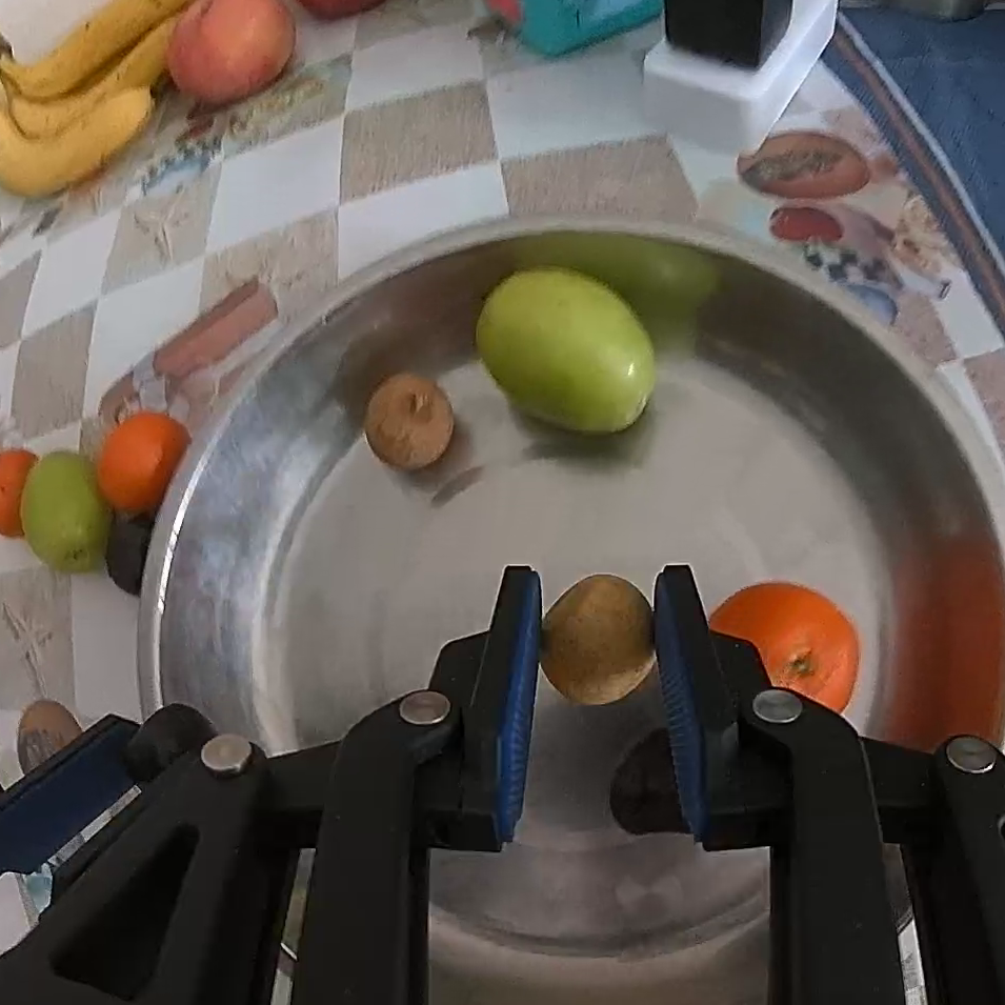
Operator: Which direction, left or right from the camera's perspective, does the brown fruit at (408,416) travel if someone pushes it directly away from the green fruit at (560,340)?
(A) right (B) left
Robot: B
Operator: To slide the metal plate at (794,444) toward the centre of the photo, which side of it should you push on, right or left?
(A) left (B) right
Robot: B
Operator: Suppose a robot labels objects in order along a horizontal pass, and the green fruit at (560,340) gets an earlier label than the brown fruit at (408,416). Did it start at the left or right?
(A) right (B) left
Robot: A
